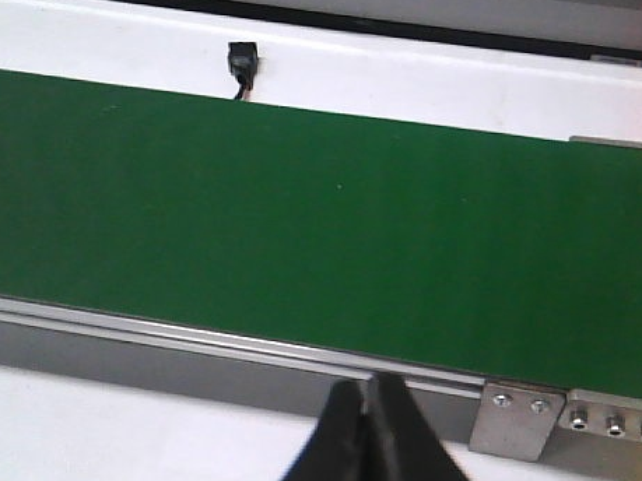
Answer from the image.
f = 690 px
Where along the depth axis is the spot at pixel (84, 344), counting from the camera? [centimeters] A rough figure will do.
about 33 centimetres
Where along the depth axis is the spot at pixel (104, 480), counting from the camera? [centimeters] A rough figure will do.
about 34 centimetres
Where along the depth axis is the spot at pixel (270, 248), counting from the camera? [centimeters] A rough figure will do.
about 33 centimetres
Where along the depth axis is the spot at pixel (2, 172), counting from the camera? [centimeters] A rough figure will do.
about 37 centimetres
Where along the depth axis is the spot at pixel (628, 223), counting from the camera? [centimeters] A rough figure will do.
about 33 centimetres
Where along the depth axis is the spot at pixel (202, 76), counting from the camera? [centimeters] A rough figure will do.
about 52 centimetres
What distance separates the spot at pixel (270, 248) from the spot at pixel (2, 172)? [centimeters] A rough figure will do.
about 15 centimetres
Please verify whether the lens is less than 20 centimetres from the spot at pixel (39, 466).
no
